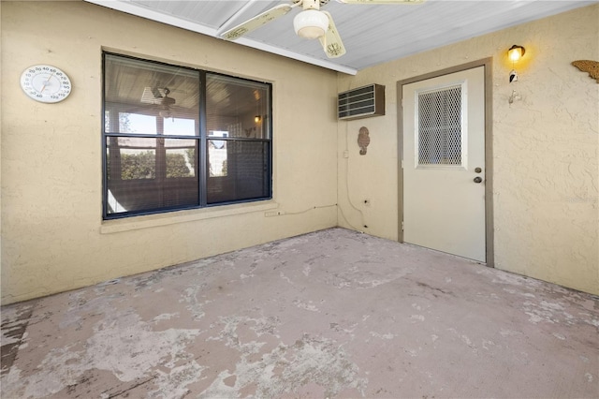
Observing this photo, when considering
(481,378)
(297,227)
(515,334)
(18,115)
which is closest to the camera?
(481,378)

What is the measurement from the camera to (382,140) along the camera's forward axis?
14.4ft

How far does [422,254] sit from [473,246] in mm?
569

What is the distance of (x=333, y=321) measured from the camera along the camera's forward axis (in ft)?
7.18

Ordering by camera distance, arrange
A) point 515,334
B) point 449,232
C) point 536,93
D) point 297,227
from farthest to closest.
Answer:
1. point 297,227
2. point 449,232
3. point 536,93
4. point 515,334

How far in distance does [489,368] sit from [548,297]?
139 centimetres

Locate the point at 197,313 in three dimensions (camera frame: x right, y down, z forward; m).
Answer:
(-0.81, 0.90, 2.31)

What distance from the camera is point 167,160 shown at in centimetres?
337

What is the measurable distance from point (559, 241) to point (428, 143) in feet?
5.64

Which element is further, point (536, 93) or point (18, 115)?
point (536, 93)

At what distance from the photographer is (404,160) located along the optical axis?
4.10 metres

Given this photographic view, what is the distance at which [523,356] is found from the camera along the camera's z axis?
1.79m

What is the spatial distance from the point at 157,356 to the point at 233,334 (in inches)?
18.7

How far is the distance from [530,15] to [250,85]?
3146mm

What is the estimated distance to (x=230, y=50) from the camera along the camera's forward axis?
3.67m

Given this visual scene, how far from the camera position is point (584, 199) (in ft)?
8.79

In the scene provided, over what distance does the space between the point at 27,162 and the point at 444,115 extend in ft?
14.2

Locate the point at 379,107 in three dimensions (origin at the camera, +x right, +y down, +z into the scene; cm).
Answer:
(116, -133, 421)

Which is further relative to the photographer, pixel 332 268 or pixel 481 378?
pixel 332 268

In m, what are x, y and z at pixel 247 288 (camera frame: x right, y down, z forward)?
(-0.49, 0.84, 2.76)

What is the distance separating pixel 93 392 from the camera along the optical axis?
1.52 m

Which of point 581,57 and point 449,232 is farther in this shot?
point 449,232

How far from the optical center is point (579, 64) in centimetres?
262
